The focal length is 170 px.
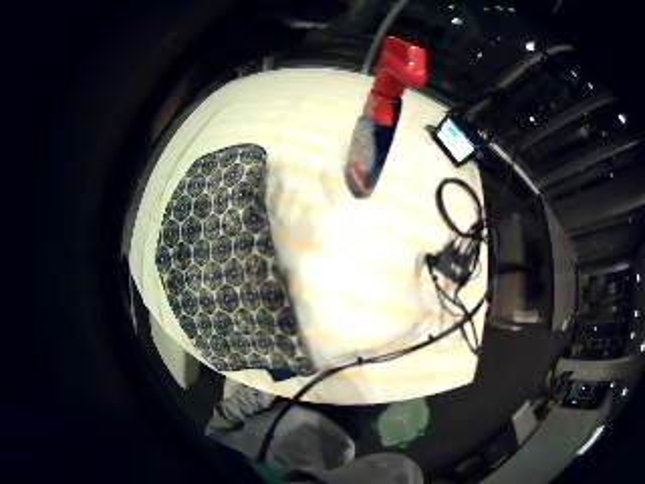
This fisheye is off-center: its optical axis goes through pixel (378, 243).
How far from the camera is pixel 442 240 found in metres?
0.305

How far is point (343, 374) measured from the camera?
23.8 cm

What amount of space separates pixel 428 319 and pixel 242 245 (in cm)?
31.4

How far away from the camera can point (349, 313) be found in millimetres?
246

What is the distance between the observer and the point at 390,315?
0.255m

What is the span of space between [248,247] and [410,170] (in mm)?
337

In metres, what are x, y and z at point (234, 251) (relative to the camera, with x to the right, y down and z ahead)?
(-0.194, 0.010, 0.167)

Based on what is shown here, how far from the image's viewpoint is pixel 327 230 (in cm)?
26.2

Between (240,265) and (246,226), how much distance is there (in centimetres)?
5.3

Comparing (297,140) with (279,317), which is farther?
(297,140)

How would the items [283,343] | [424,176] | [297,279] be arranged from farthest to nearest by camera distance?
[424,176] → [297,279] → [283,343]

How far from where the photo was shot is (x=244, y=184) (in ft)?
0.597

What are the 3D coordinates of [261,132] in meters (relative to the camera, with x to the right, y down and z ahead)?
(-0.292, -0.279, 0.278)

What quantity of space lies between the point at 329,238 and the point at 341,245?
0.022m

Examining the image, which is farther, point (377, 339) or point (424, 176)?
point (424, 176)

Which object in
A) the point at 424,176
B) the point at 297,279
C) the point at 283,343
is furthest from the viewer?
the point at 424,176

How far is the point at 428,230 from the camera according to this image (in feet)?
1.000

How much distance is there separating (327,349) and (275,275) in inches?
5.74

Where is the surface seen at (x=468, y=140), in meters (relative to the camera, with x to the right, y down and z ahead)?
(0.226, -0.259, 0.318)

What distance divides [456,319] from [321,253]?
0.945 ft

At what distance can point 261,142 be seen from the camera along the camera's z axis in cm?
27.2

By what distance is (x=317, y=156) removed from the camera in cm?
29.2

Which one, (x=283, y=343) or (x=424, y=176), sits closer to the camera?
(x=283, y=343)
